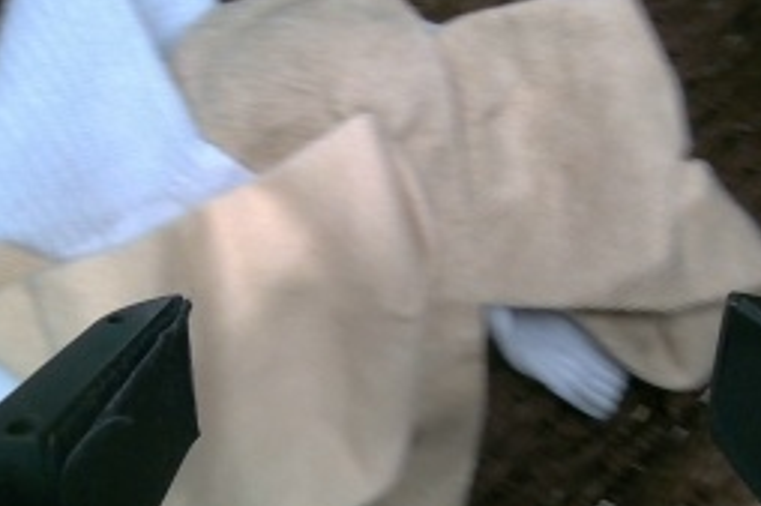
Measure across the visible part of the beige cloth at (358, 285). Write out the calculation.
Actual size ≈ 12.2 cm
Edge pixels: (175, 62), (477, 430)
Size in the image = sqrt((477 - 175)^2 + (430 - 62)^2) = 476 px
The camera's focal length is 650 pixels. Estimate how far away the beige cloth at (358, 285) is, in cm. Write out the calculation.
Depth = focal length * actual size / size in the image = 650 * 12.2 / 476 = 16.7 cm
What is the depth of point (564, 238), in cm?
17.2
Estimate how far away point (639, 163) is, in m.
0.167
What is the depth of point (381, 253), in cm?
14.2
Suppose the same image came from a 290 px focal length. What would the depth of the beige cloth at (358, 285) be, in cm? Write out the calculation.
Depth = focal length * actual size / size in the image = 290 * 12.2 / 476 = 7.4 cm
